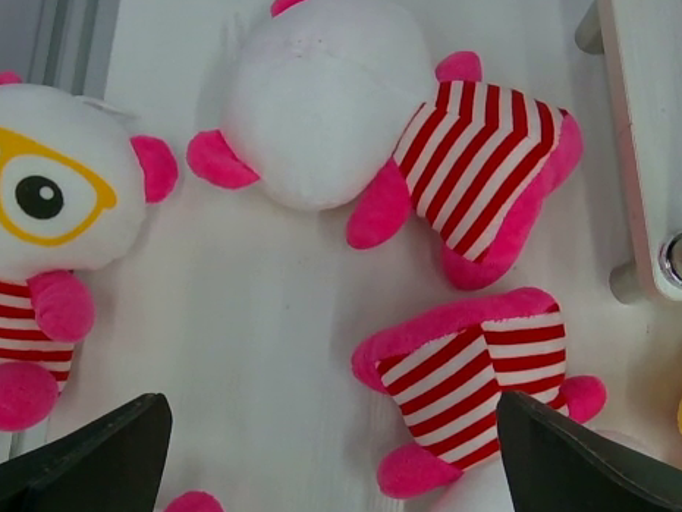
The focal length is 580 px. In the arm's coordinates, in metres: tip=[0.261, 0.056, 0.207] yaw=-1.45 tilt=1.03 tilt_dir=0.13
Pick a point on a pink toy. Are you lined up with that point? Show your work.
Pink toy: at (41, 187)
Going straight down, the gripper lands at: (343, 418)
Offset right in the picture ≈ -0.145 m
Offset up in the picture ≈ 0.110 m
Picture right, in the arm's axes = (cos(yaw), sin(yaw)) = (cos(-1.45), sin(-1.45)) = (0.121, -0.993)
Picture up, in the arm's axes = (-sin(yaw), cos(yaw)) = (0.993, 0.121)
Move = offset right × picture right + offset up × picture up = -0.145 × (0.121, -0.993) + 0.110 × (0.993, 0.121) = (0.092, 0.157) m
Goal = tip + move = (0.261, 0.056) + (0.092, 0.157) = (0.353, 0.213) m
Distance to move = √(0.092² + 0.157²) = 0.182 m
Lined up (within 0.02 m)? 0.182 ≥ 0.02, so no
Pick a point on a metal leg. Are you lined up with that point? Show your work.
Metal leg: at (588, 35)
Going straight down, the gripper lands at: (343, 418)
Offset right in the picture ≈ 0.152 m
Offset up in the picture ≈ 0.227 m
Picture right, in the arm's axes = (cos(yaw), sin(yaw)) = (cos(-1.45), sin(-1.45)) = (0.121, -0.993)
Picture up, in the arm's axes = (-sin(yaw), cos(yaw)) = (0.993, 0.121)
Move = offset right × picture right + offset up × picture up = 0.152 × (0.121, -0.993) + 0.227 × (0.993, 0.121) = (0.244, -0.123) m
Goal = tip + move = (0.261, 0.056) + (0.244, -0.123) = (0.505, -0.067) m
Distance to move = √(0.244² + (-0.123)²) = 0.273 m
Lined up (within 0.02 m)? 0.273 ≥ 0.02, so no
